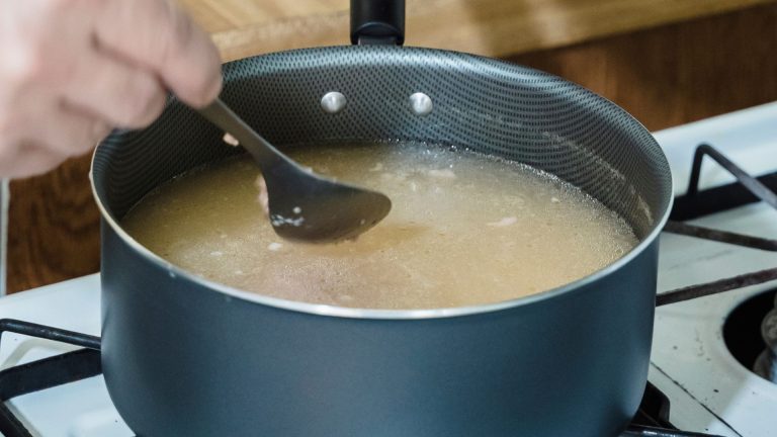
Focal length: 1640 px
The span of the pot rim along its longest direction is 20.9 cm.
The image puts the black ladle at a depth of 75.9 cm.
The distance of the black ladle seen at [303, 189] from the pot rim seen at [372, 311] is about 14.3 cm.
Weighing the pot rim against the ladle handle seen at [242, 134] for camera distance, the nearer is the pot rim.
